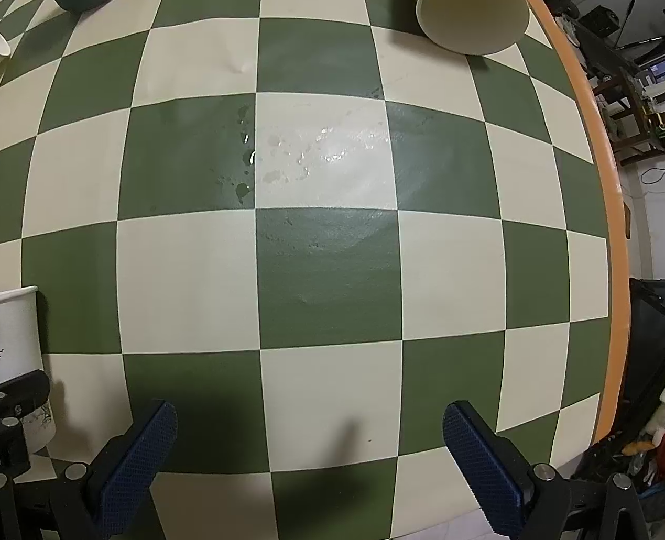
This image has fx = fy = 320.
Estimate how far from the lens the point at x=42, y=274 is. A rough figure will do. 141 mm
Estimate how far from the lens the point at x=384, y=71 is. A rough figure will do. 193 mm
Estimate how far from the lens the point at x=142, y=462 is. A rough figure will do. 69 mm
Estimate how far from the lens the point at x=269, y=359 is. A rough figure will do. 168 mm
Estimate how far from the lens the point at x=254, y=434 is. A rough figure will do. 163 mm
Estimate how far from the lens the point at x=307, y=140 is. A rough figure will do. 179 mm
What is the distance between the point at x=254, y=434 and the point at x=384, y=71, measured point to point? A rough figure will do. 249 mm
